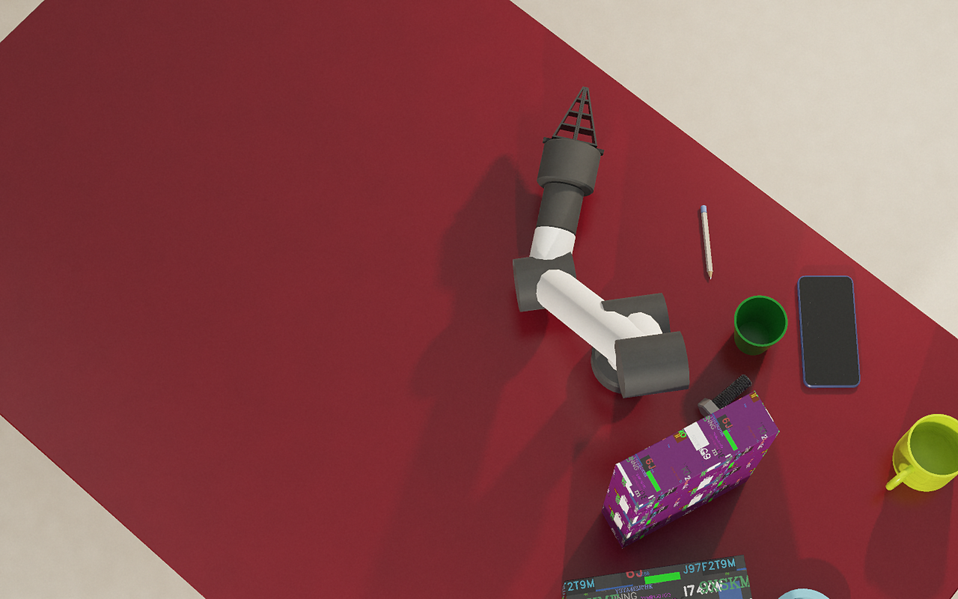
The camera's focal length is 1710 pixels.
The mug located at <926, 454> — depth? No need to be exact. The camera is separated from the mug located at <926, 454> by 2.3 metres.
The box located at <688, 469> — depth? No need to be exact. The camera is separated from the box located at <688, 469> by 2.0 metres.
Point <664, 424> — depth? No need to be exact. The camera is separated from point <664, 424> by 2.3 metres.
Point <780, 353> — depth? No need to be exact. The camera is separated from point <780, 353> by 2.4 metres.
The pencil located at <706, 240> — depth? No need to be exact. The camera is separated from the pencil located at <706, 240> by 2.4 metres.
